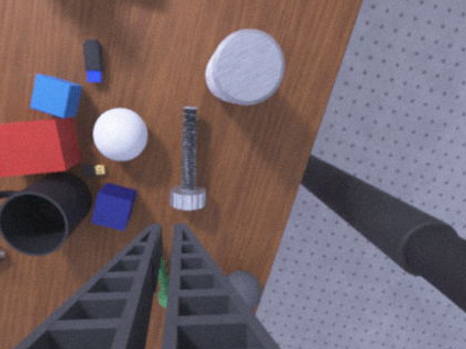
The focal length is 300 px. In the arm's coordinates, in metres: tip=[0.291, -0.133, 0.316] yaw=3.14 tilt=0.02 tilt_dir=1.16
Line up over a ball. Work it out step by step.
Ball: pixel (120, 134)
Going straight down, the gripper lands at: (183, 137)
Error right in the image ≈ -0.070 m
Error up in the image ≈ 0.015 m
Image right, in the arm's axes = (cos(yaw), sin(yaw)) = (cos(3.14), sin(3.14)) = (-1.000, 0.002)
Image up, in the arm's axes = (-sin(yaw), cos(yaw)) = (-0.002, -1.000)
Move = error right × image right + error up × image up = -0.070 × (-1.000, 0.002) + 0.015 × (-0.002, -1.000) = (0.070, -0.015) m
Target = tip + move = (0.291, -0.133) + (0.070, -0.015) = (0.361, -0.148) m
Distance to move = √(0.070² + (-0.015)²) = 0.072 m
Lined up to begin with (within 0.02 m)? 0.072 ≥ 0.02, so no
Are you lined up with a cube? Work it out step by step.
Cube: pixel (113, 206)
Going straight down, the gripper lands at: (183, 137)
Error right in the image ≈ -0.091 m
Error up in the image ≈ -0.080 m
Image right, in the arm's axes = (cos(yaw), sin(yaw)) = (cos(3.14), sin(3.14)) = (-1.000, 0.002)
Image up, in the arm's axes = (-sin(yaw), cos(yaw)) = (-0.002, -1.000)
Move = error right × image right + error up × image up = -0.091 × (-1.000, 0.002) + (-0.080) × (-0.002, -1.000) = (0.091, 0.080) m
Target = tip + move = (0.291, -0.133) + (0.091, 0.080) = (0.382, -0.053) m
Distance to move = √(0.091² + 0.080²) = 0.121 m
Lined up (within 0.02 m)? 0.121 ≥ 0.02, so no
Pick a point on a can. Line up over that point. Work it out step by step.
Can: pixel (245, 67)
Going straight down, the gripper lands at: (183, 137)
Error right in the image ≈ 0.061 m
Error up in the image ≈ 0.079 m
Image right, in the arm's axes = (cos(yaw), sin(yaw)) = (cos(3.14), sin(3.14)) = (-1.000, 0.002)
Image up, in the arm's axes = (-sin(yaw), cos(yaw)) = (-0.002, -1.000)
Move = error right × image right + error up × image up = 0.061 × (-1.000, 0.002) + 0.079 × (-0.002, -1.000) = (-0.061, -0.079) m
Target = tip + move = (0.291, -0.133) + (-0.061, -0.079) = (0.230, -0.212) m
Distance to move = √((-0.061)² + (-0.079)²) = 0.100 m
Lined up to begin with (within 0.02 m)? 0.100 ≥ 0.02, so no
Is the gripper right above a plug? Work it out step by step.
Plug: pixel (93, 170)
Going straight down, the gripper lands at: (183, 137)
Error right in the image ≈ -0.123 m
Error up in the image ≈ -0.041 m
Image right, in the arm's axes = (cos(yaw), sin(yaw)) = (cos(3.14), sin(3.14)) = (-1.000, 0.002)
Image up, in the arm's axes = (-sin(yaw), cos(yaw)) = (-0.002, -1.000)
Move = error right × image right + error up × image up = -0.123 × (-1.000, 0.002) + (-0.041) × (-0.002, -1.000) = (0.123, 0.041) m
Target = tip + move = (0.291, -0.133) + (0.123, 0.041) = (0.414, -0.092) m
Distance to move = √(0.123² + 0.041²) = 0.130 m
Lined up (within 0.02 m)? 0.130 ≥ 0.02, so no
